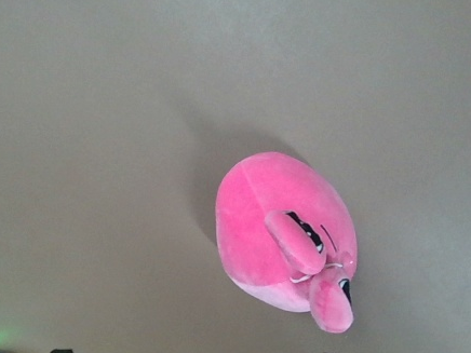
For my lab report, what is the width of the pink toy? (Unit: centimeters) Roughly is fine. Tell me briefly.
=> Probably around 14cm.
